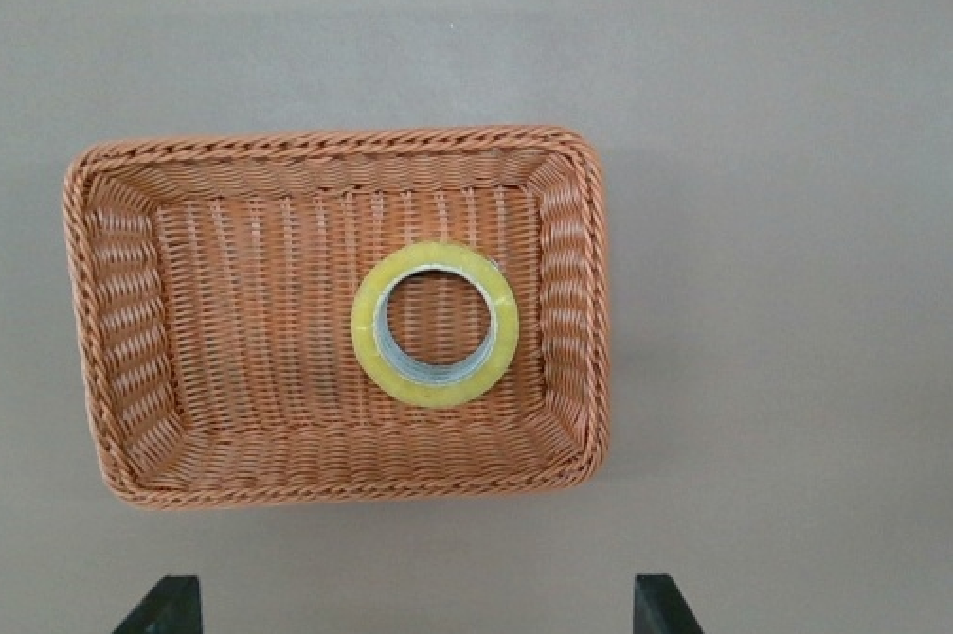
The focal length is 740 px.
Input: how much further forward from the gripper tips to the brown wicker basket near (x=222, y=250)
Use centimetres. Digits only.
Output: 36.2
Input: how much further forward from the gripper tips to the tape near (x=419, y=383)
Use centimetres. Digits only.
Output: 33.0
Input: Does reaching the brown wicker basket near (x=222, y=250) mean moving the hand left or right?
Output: left
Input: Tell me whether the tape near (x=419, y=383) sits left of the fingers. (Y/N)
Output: Y
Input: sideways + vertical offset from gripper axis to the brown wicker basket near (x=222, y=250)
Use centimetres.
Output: left 16.3 and up 7.6
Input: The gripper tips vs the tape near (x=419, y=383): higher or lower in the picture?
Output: lower
